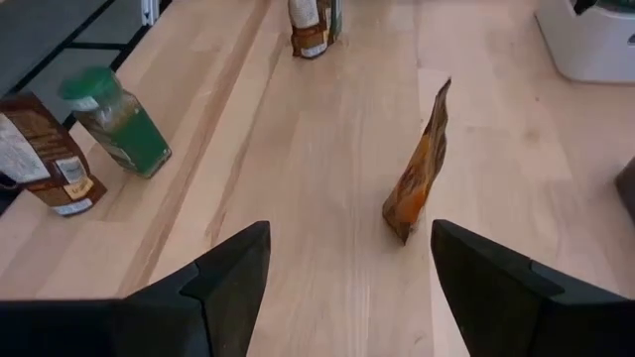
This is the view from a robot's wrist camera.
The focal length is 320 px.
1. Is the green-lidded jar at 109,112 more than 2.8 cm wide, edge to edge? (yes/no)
Yes
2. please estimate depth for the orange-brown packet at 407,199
23.8 cm
